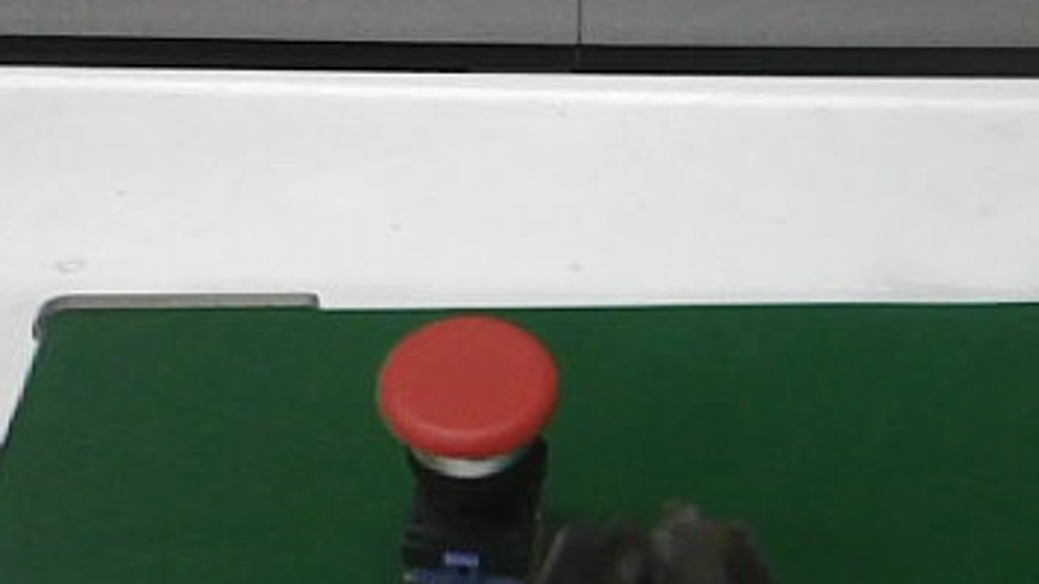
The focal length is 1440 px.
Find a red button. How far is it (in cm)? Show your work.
Location: (465, 385)
Edges: (380, 388), (556, 388)
Size in the image = 556 - 380 = 176 px
Physical size ≈ 3.9 cm
Distance from the camera = focal length * physical size / size in the image = 1440 * 3.9 / 176 = 31.9 cm
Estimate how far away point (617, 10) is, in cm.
59.5
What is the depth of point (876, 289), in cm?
52.7
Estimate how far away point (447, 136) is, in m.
0.578
